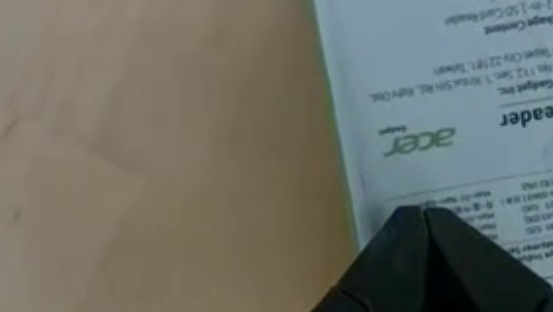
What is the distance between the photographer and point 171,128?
11.7cm

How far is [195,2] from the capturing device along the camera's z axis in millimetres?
115

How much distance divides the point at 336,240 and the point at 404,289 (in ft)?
0.148

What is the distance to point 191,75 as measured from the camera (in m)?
0.116

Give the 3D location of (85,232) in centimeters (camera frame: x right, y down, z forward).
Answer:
(-3.4, 1.4, 11.9)

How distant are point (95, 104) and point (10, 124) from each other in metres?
0.015

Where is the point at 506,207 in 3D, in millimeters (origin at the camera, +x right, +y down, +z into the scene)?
(39, 9, 103)

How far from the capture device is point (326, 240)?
119 millimetres

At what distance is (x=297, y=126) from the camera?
117 millimetres

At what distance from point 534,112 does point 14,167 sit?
0.091 metres

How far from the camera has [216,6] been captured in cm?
11.5

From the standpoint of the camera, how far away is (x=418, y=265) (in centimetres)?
8.1

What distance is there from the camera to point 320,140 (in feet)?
0.383

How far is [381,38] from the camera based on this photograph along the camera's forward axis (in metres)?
0.101

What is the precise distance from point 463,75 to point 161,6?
0.054m

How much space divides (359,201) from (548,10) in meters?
0.044

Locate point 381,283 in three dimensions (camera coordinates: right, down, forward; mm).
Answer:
(13, 15, 75)
